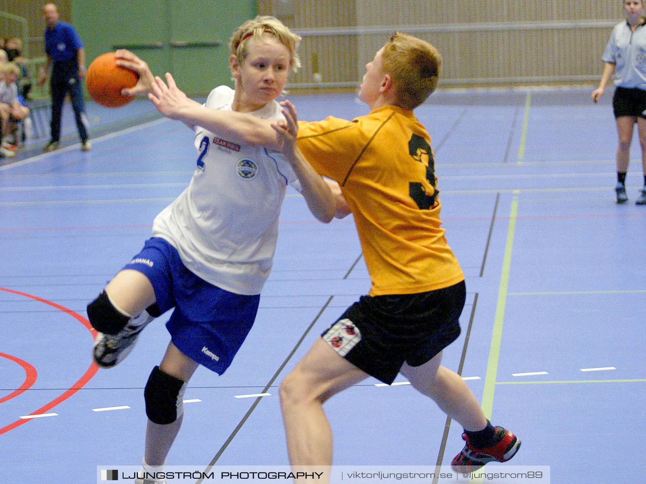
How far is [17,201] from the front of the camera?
18.6 m

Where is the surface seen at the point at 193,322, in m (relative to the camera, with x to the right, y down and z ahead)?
(-0.43, 0.27, 5.54)

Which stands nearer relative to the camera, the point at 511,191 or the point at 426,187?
the point at 426,187

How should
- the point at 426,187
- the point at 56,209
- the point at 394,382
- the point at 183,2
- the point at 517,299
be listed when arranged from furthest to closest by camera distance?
the point at 183,2 > the point at 56,209 > the point at 517,299 > the point at 394,382 > the point at 426,187

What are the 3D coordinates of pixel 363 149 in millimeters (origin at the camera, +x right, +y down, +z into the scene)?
(120, -277, 5000)

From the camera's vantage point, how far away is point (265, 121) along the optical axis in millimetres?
5215

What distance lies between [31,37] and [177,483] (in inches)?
1736

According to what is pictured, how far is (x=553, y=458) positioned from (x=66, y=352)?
3.57m

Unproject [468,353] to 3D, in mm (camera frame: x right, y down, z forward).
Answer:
(735, 567, 8508)

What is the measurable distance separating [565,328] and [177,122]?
2501 centimetres

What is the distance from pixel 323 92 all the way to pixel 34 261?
34.9 metres

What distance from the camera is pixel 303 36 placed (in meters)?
47.9

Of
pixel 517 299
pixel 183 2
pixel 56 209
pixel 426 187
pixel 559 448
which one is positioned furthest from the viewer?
pixel 183 2

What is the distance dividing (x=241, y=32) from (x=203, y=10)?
134 ft

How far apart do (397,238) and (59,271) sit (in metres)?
7.73

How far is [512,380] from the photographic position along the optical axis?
7.78 m

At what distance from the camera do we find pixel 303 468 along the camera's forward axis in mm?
4734

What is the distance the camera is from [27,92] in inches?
1316

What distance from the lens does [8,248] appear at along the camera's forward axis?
46.9ft

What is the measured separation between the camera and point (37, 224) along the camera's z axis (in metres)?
16.2

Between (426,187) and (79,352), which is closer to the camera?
(426,187)

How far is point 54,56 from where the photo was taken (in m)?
25.0

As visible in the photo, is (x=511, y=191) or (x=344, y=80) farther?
(x=344, y=80)
